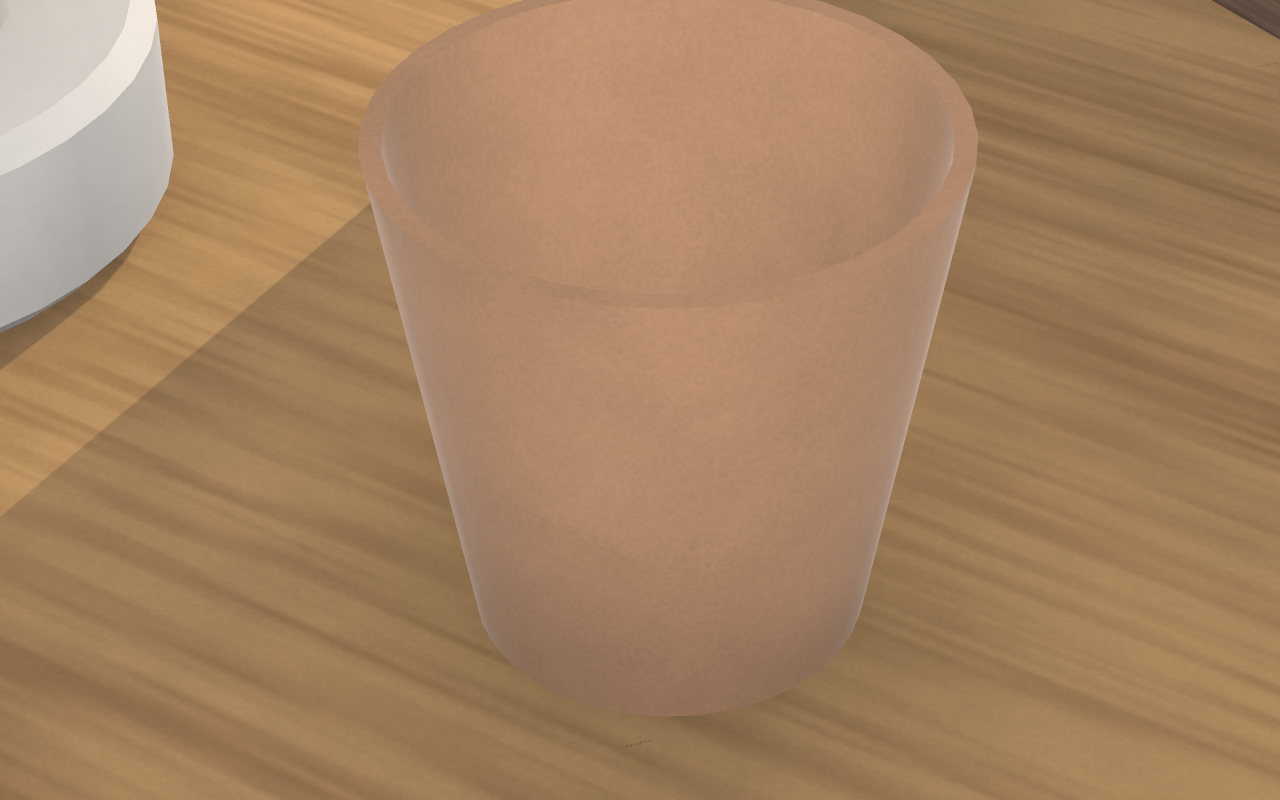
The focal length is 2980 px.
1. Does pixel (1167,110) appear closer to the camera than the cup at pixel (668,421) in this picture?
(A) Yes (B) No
B
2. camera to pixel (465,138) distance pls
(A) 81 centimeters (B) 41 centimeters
B
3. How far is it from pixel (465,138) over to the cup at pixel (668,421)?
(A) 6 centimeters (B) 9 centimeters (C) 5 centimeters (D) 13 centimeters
A
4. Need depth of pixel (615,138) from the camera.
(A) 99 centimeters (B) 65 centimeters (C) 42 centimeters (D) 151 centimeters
C
